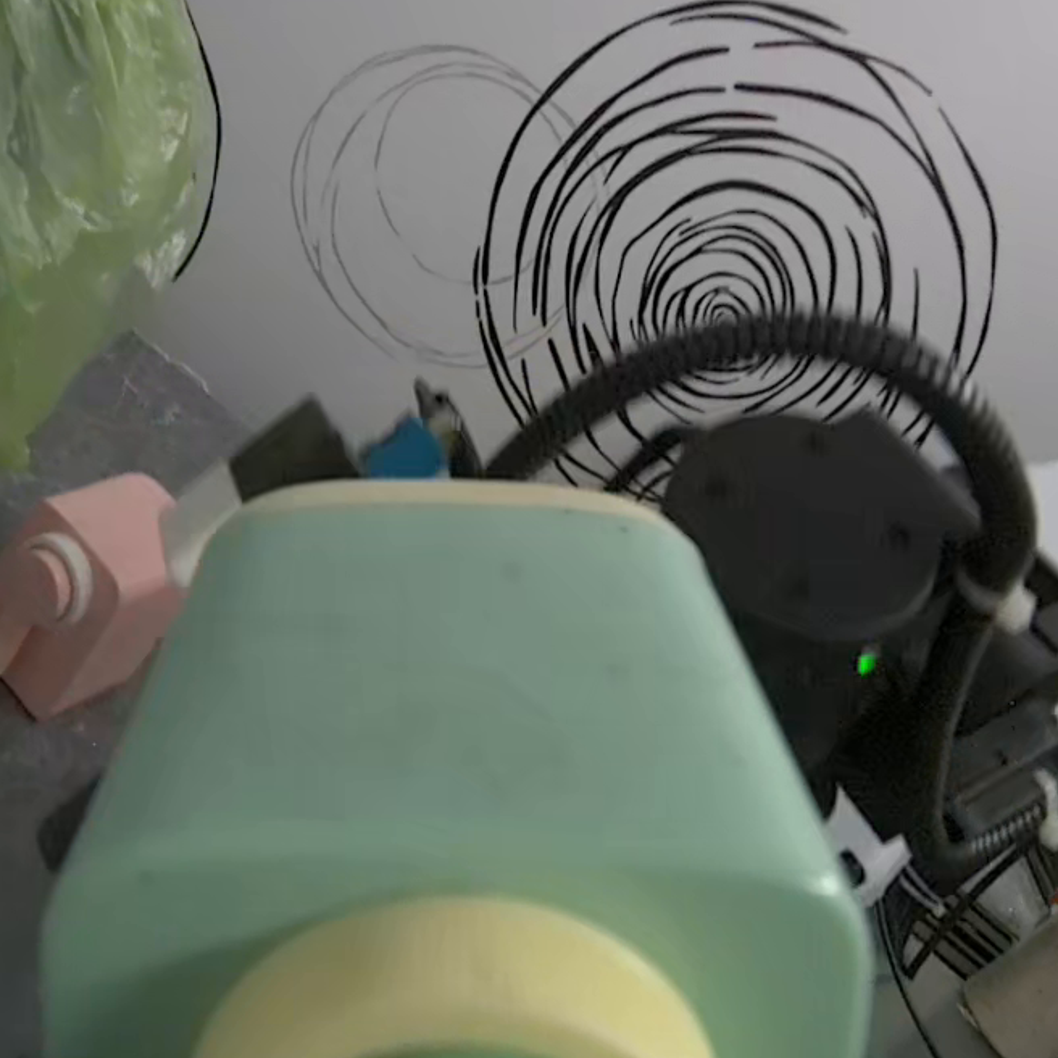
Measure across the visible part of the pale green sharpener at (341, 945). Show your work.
Real size ≈ 5.4 cm
Edge pixels: (42, 945), (868, 945)
Size in the image = 868 − 42 = 826 px
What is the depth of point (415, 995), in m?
0.063
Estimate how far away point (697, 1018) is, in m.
0.072
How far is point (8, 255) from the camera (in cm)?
29.5
